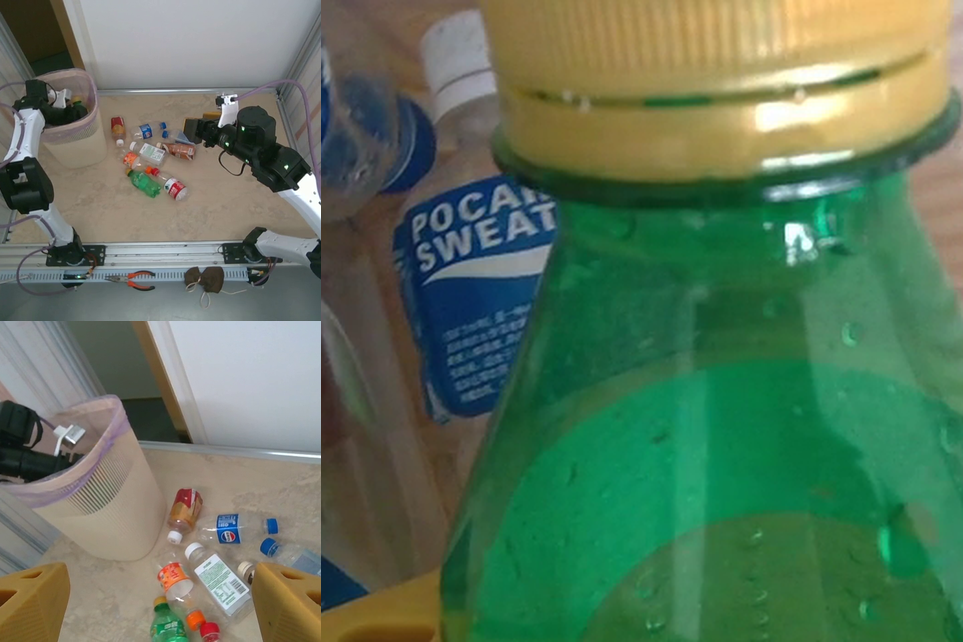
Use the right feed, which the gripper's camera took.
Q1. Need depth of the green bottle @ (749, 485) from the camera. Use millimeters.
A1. About 54 millimeters.

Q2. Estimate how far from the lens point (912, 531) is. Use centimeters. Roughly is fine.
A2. About 5 centimeters.

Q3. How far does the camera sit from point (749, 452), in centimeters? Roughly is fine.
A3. About 5 centimeters.

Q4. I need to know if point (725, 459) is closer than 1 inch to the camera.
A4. No.

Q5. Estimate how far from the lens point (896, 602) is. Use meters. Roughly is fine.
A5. About 0.05 meters.

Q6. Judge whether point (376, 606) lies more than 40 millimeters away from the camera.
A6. Yes.

